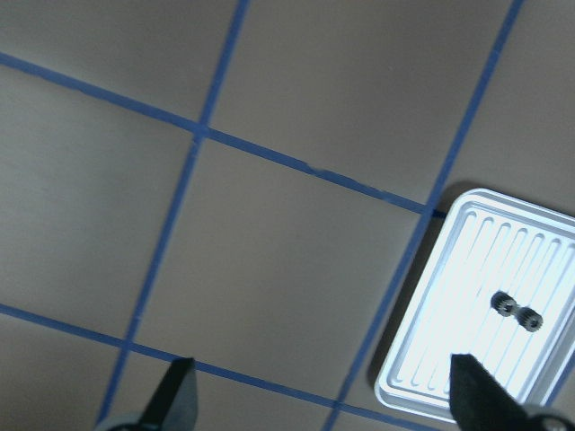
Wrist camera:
How much lateral travel brings the tool tip in line with the ribbed metal tray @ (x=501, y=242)? A rough figure will do. Don't use digits. -> two hundred eight millimetres to the right
In the approach direction, what's the distance between the fingertips and the ribbed metal tray? A rough figure will do. Don't use digits. -> two hundred seventy-five millimetres
